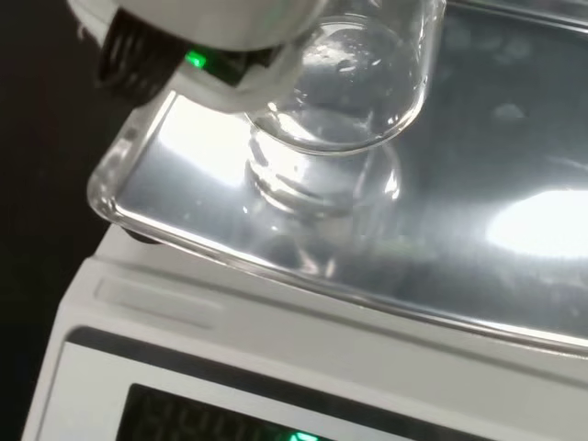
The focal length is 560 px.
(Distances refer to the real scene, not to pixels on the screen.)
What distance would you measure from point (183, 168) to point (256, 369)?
7.0 cm

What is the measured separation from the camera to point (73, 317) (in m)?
0.176

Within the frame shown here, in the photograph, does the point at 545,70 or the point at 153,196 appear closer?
the point at 153,196

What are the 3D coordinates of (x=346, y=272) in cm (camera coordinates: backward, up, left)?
(-17.0, -1.6, -1.5)

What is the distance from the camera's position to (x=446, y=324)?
16.1cm

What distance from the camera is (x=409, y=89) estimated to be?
213 millimetres

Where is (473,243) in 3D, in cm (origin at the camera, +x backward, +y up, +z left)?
(-17.9, -0.7, -5.6)

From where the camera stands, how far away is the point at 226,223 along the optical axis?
6.94 inches

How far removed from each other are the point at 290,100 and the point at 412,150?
0.048 metres

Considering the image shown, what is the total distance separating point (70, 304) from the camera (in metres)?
0.177

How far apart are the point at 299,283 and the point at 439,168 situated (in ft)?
0.224

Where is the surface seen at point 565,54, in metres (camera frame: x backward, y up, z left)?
(-0.230, 0.068, -0.109)

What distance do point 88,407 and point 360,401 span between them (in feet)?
0.271

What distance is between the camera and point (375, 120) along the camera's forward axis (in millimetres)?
205

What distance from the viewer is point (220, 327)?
0.578 feet

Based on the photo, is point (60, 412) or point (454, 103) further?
point (454, 103)

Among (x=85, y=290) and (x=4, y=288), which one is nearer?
(x=85, y=290)

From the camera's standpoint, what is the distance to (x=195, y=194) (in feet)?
0.595

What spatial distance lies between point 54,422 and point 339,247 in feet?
0.336

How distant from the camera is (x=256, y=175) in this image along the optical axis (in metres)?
0.189

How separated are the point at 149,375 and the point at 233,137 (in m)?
0.084
